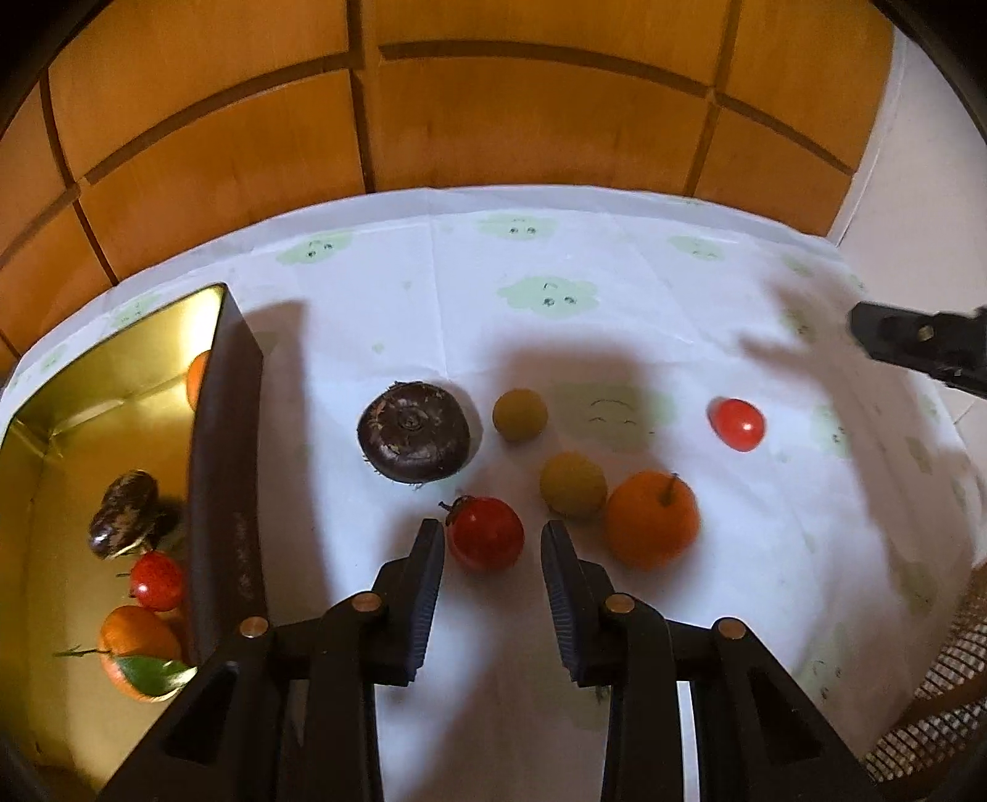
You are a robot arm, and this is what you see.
If a crop box centered on the orange at 652,513 were slid until it was centered on the dark mottled fruit at 412,432, would it slide left or right? left
To keep a tool well away from the dark mottled fruit at 412,432, on which side of the red tomato at 738,421 should it wait, right or left in the image? right
